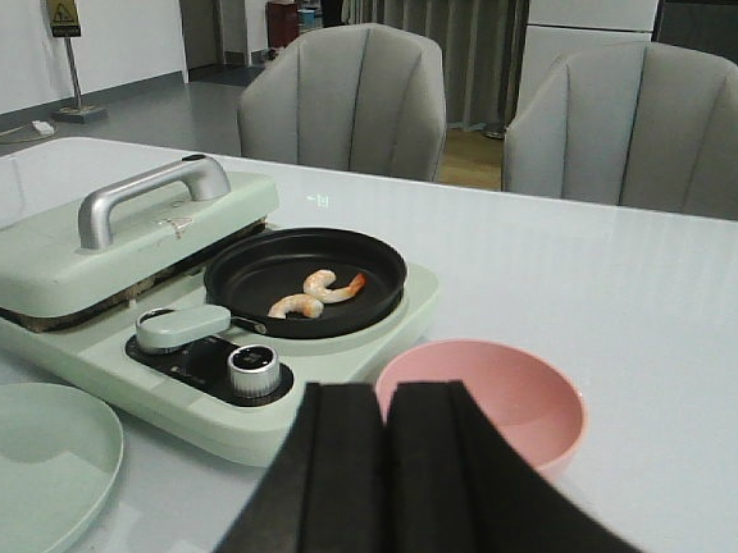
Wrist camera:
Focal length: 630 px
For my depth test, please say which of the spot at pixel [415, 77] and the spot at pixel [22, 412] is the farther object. the spot at pixel [415, 77]
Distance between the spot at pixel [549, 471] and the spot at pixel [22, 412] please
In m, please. 0.362 metres
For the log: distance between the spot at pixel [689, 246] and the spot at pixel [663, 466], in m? 0.407 metres
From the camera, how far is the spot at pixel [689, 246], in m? 0.756 metres
